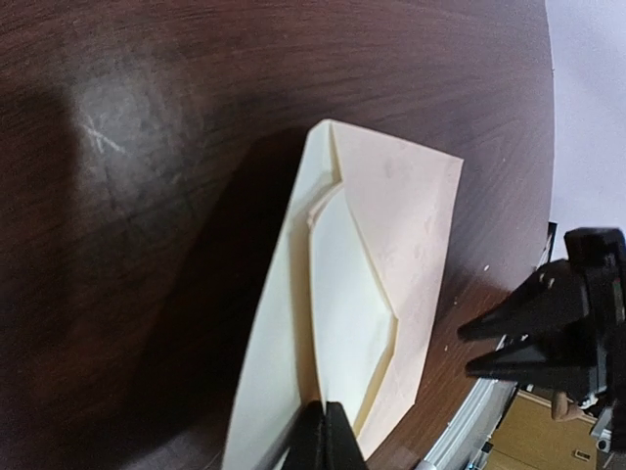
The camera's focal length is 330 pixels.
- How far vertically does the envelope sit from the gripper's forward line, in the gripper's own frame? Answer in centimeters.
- up: 1.0cm
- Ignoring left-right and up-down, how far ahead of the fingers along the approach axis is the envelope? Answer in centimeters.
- 3.2cm
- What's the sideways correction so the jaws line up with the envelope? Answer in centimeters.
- right: 0.6cm
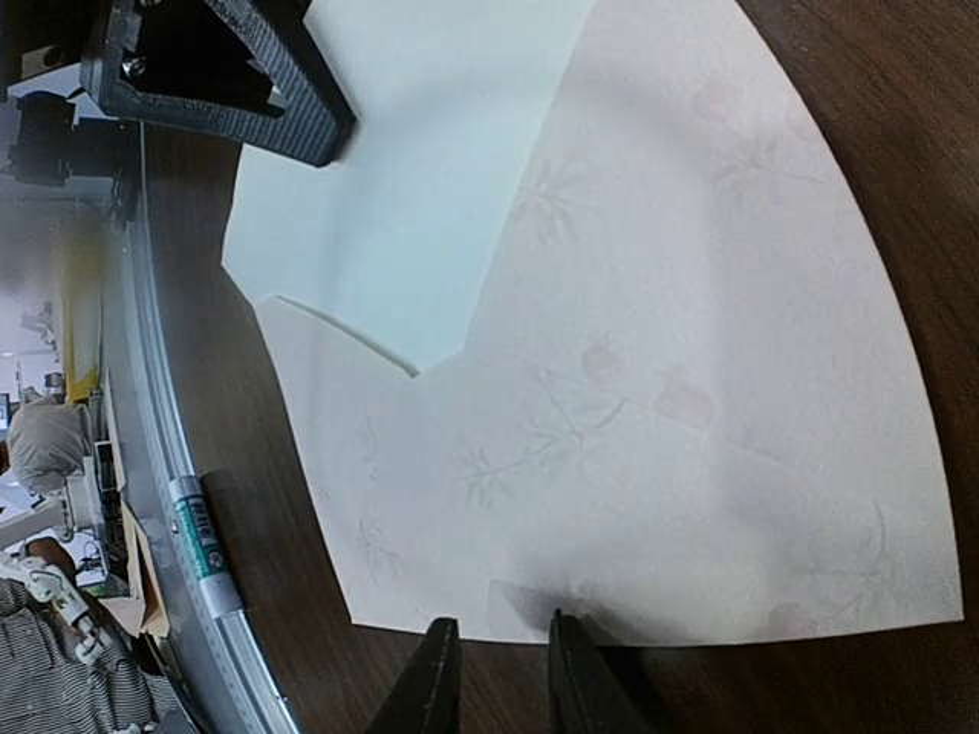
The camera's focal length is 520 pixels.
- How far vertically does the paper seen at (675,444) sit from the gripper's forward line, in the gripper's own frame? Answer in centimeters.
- up: 4.5cm
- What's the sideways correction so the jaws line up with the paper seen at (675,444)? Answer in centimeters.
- right: 2.6cm
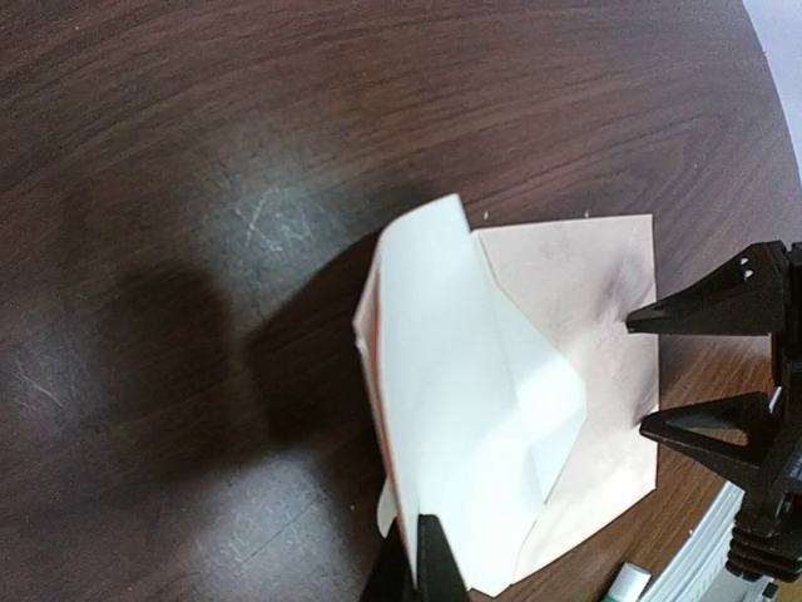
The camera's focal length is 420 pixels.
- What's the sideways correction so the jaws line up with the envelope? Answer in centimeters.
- right: 3.7cm
